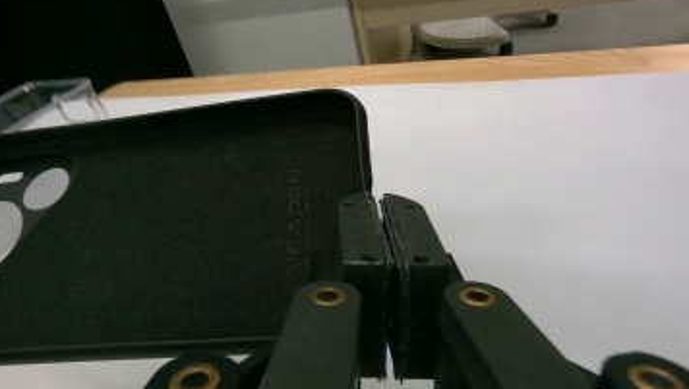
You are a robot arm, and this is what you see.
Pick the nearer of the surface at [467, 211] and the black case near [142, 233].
the black case near [142, 233]
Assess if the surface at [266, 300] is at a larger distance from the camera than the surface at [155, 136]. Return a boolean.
false
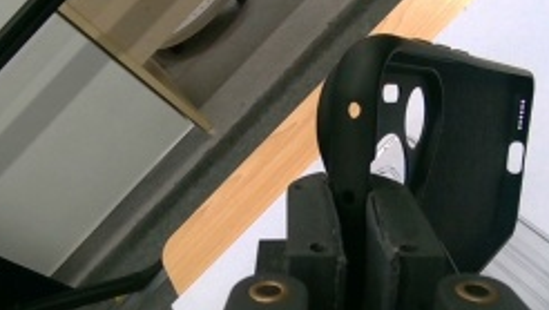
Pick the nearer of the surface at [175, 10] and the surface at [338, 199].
the surface at [338, 199]
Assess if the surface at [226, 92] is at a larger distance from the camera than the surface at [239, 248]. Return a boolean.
true
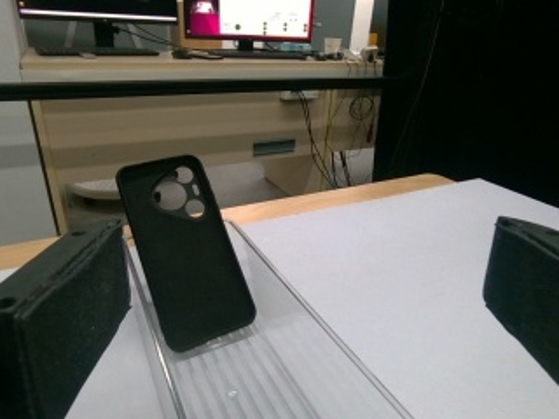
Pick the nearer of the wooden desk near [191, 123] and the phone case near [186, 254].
the phone case
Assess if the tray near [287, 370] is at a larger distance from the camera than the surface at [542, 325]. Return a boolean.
true
